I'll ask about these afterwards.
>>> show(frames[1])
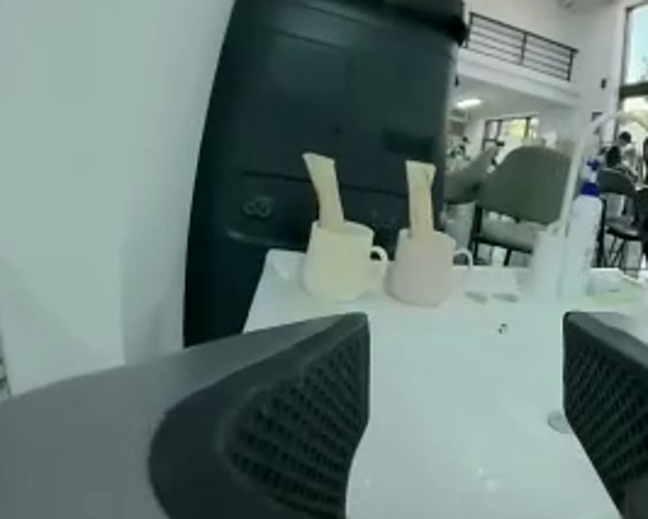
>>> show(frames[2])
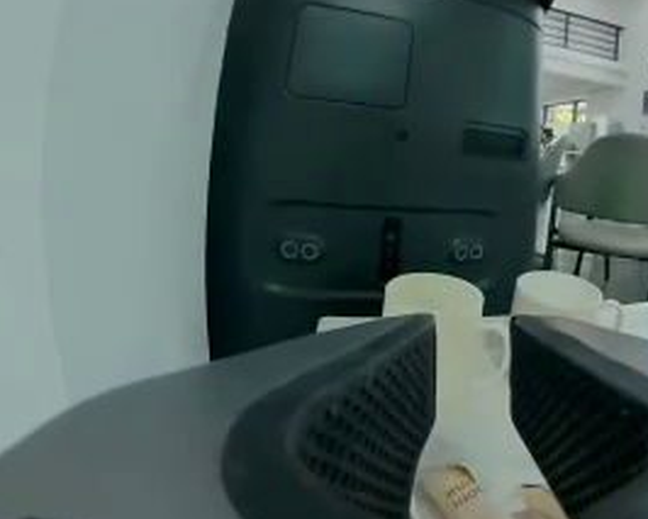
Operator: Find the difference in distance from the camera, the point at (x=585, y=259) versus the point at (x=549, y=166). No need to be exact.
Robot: About 0.5m.
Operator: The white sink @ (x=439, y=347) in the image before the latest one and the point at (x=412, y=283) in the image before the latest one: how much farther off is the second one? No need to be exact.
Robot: About 0.1m.
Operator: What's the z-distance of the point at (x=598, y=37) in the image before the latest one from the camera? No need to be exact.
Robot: About 4.6m.
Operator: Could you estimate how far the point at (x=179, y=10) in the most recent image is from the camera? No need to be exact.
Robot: About 0.3m.
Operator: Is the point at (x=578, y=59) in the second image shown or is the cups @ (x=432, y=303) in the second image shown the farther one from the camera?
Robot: The point at (x=578, y=59) in the second image shown.
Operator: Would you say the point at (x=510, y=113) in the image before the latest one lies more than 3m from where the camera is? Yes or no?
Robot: Yes.
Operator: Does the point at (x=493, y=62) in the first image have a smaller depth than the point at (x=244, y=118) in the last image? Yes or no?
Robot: No.
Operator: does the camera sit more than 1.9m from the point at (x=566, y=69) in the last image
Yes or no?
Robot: Yes.
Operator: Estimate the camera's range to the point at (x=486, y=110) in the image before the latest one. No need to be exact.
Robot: About 6.4m.
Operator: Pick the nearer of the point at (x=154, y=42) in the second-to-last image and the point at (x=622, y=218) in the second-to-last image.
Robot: The point at (x=154, y=42) in the second-to-last image.
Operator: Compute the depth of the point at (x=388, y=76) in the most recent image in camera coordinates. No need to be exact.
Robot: About 0.4m.
